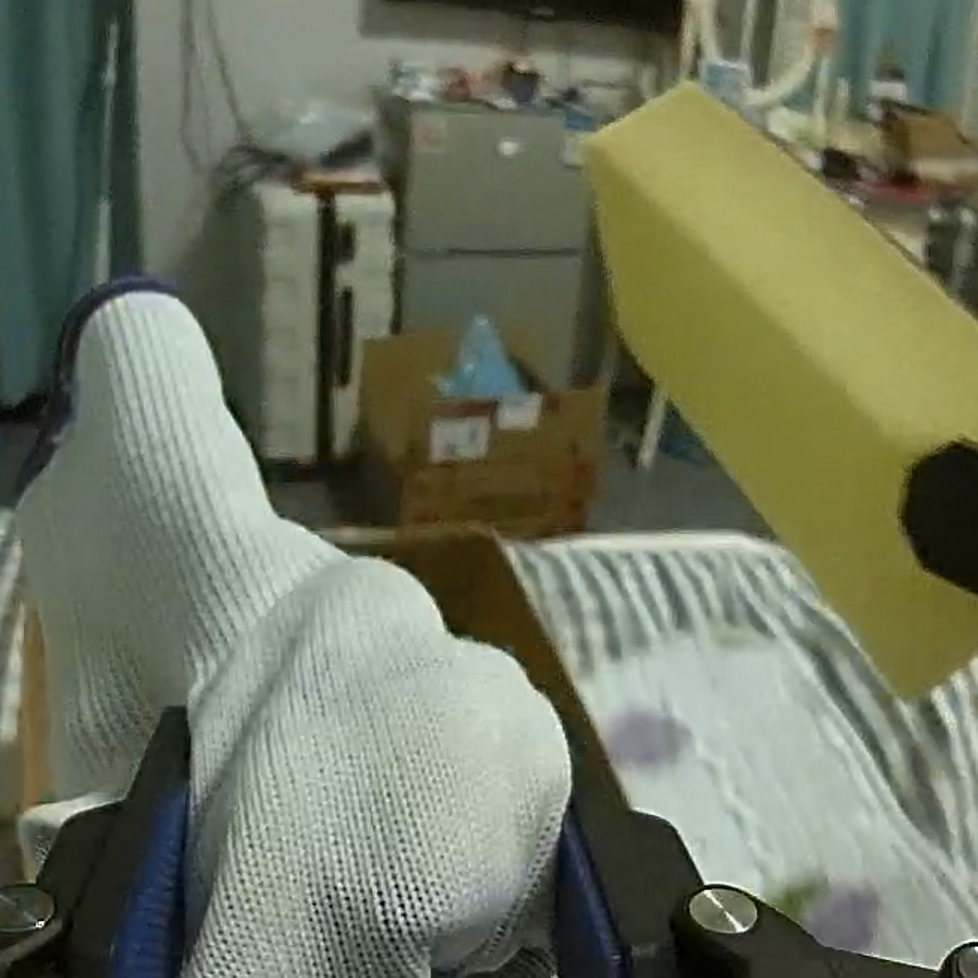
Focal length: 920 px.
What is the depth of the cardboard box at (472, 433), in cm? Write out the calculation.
Physical span: about 47.0 cm
Edges: (360, 424), (603, 444)
Span in pixels = sqrt((603 - 360)^2 + (444 - 424)^2) = 244 px
Distance = focal length * physical span / span in pixels = 920 * 47.0 / 244 = 177.2 cm
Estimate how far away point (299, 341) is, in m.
1.82
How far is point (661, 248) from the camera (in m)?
0.14
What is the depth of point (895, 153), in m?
1.92
